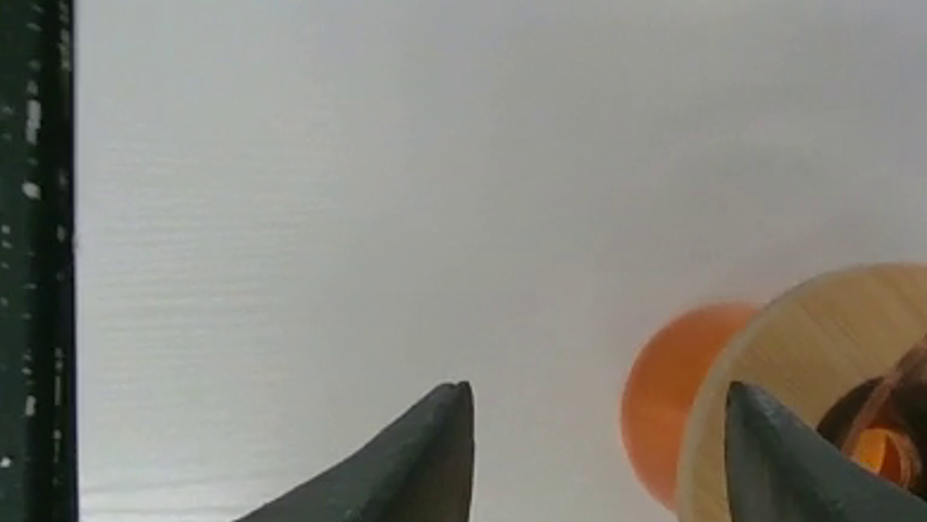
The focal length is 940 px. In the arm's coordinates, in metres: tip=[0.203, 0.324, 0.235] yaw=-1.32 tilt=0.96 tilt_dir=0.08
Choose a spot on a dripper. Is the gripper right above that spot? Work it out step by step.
Dripper: at (832, 411)
Where the gripper would land: (472, 368)
Error right in the picture ≈ 0.082 m
Error up in the picture ≈ -0.009 m
Picture right, in the arm's axes = (cos(yaw), sin(yaw)) = (cos(-1.32), sin(-1.32)) = (0.248, -0.969)
Picture up, in the arm's axes = (-sin(yaw), cos(yaw)) = (0.969, 0.248)
Move = error right × picture right + error up × picture up = 0.082 × (0.248, -0.969) + (-0.009) × (0.969, 0.248) = (0.012, -0.082) m
Goal = tip + move = (0.203, 0.324) + (0.012, -0.082) = (0.215, 0.242) m
Distance to move = √(0.012² + (-0.082)²) = 0.083 m
Lined up (within 0.02 m)? 0.083 ≥ 0.02, so no
